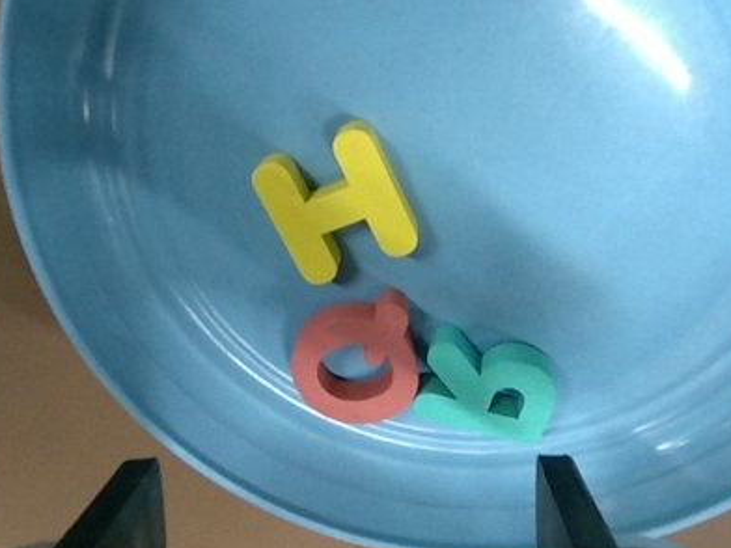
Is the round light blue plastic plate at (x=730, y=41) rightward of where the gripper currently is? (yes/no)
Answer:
yes
